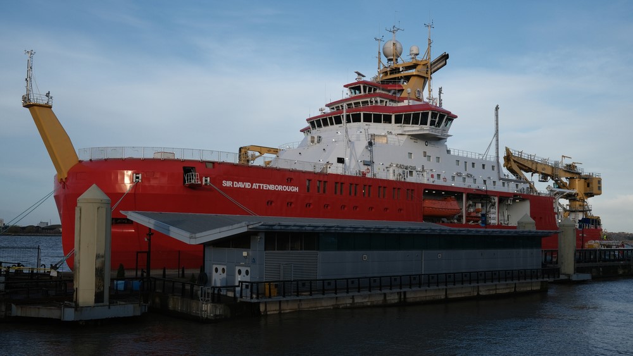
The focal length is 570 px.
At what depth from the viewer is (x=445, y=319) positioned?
90.4ft

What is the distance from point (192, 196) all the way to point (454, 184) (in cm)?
2709

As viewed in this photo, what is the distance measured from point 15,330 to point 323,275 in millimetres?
13690

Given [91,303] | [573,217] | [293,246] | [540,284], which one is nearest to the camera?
[91,303]

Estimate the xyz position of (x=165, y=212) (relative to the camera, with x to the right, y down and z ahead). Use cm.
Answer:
(-886, 201, 3362)

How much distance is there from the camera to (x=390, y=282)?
30.6 m

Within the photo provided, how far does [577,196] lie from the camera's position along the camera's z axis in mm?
74125

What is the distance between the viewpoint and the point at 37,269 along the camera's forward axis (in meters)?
31.7

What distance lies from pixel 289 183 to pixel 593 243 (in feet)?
181

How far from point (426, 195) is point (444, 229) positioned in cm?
1711

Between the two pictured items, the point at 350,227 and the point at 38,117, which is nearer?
the point at 350,227

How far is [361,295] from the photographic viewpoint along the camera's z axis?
28984mm

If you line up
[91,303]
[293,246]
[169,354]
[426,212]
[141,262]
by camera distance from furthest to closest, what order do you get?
[426,212]
[141,262]
[293,246]
[91,303]
[169,354]

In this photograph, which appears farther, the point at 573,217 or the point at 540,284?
the point at 573,217

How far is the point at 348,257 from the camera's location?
97.7 ft

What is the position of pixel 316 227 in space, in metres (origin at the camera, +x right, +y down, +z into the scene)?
(-0.02, 2.41, 27.64)

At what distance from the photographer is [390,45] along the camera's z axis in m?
60.0

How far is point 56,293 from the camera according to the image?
26.3m

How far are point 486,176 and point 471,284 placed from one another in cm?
2490

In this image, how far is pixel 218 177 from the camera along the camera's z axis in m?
35.4

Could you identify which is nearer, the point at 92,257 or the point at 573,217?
the point at 92,257

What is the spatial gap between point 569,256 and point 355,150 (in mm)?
19581

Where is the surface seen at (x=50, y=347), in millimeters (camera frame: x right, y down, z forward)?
(-9274, 5911, 19953)
